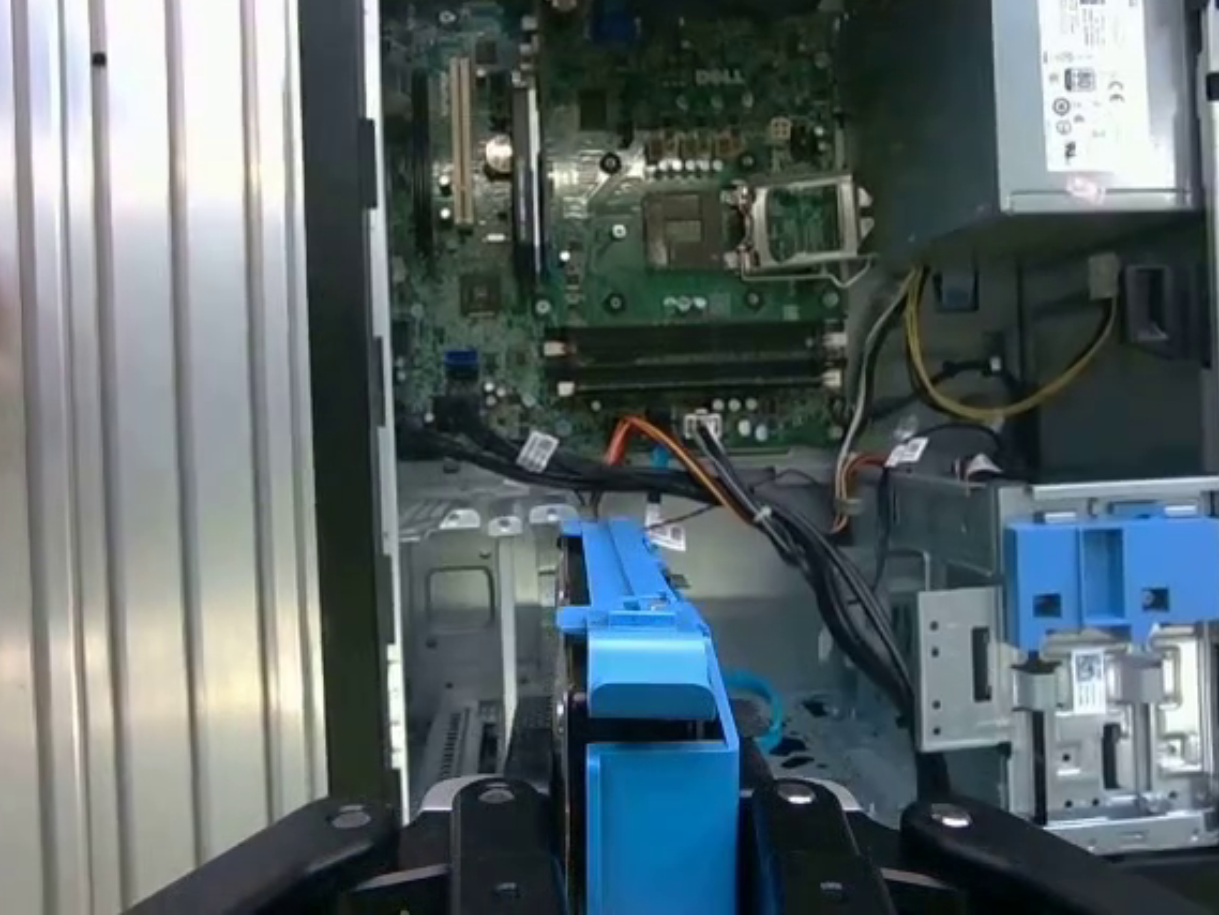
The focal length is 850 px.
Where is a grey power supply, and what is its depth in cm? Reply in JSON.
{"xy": [1016, 67], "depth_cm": 32.4}
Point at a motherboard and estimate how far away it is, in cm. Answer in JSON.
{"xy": [626, 213], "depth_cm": 45.5}
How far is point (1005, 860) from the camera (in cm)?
10.3
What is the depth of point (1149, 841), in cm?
32.1
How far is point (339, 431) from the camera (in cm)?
29.0
